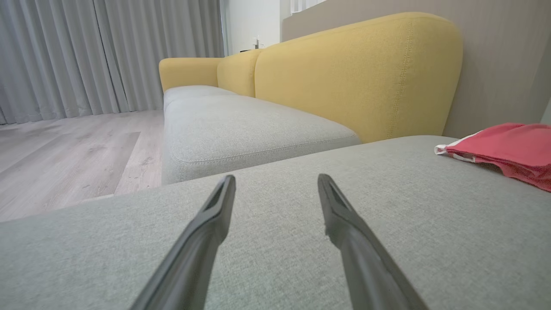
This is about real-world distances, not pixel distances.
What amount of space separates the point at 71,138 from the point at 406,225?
2477mm

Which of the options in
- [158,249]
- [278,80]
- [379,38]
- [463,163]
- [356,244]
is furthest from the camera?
[278,80]

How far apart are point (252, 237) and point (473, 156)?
35.4 centimetres

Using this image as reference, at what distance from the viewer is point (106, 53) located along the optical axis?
2.596 meters

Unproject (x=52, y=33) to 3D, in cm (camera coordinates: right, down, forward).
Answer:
(-265.7, -155.9, 230.9)

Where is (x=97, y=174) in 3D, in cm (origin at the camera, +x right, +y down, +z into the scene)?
(-97.8, 5.5, 112.4)

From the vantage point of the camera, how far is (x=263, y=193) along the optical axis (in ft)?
0.758

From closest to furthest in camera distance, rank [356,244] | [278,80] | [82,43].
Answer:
[356,244], [278,80], [82,43]

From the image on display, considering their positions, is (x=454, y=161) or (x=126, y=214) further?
(x=454, y=161)

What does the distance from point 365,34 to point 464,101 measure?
0.406m

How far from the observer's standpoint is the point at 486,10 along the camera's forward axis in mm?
584

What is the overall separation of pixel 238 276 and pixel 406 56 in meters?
0.670

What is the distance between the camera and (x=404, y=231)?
168 mm

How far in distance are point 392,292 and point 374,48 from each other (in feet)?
2.365

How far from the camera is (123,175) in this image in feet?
3.649

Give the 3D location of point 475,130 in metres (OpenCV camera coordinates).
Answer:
(0.658, -0.112, 0.669)

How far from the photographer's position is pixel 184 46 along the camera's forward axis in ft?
9.705

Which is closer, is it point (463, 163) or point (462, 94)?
point (463, 163)

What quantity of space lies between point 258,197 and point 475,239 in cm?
18.7

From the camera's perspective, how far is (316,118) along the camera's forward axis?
2.427 ft

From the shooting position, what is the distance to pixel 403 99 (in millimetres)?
589

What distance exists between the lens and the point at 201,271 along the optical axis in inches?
2.50

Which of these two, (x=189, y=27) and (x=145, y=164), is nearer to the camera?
(x=145, y=164)
